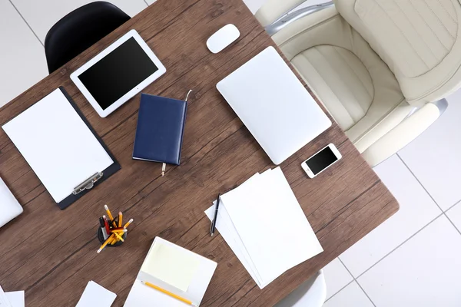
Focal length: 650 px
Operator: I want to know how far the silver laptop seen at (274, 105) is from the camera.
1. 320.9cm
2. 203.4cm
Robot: 2
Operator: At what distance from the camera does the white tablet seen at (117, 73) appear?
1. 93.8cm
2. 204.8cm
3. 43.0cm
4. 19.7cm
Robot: 2
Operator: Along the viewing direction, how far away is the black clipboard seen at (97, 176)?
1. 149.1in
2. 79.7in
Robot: 2
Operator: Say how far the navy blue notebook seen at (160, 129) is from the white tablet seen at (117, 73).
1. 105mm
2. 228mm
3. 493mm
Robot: 2
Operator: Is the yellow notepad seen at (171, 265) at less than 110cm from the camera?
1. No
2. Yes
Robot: 1
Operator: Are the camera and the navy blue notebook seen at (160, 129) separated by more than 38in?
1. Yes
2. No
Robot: 1
